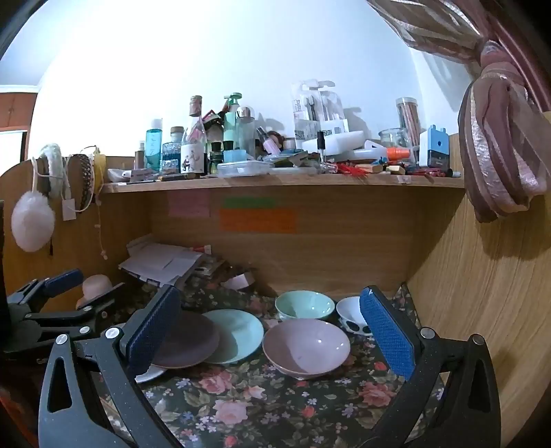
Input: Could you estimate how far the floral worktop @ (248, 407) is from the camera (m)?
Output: 0.242
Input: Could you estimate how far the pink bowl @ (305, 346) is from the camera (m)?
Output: 0.377
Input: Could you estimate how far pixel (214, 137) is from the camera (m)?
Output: 0.484
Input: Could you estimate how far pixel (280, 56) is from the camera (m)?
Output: 0.447
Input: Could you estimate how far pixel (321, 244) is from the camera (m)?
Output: 0.530
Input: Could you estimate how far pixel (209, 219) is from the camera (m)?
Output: 0.582
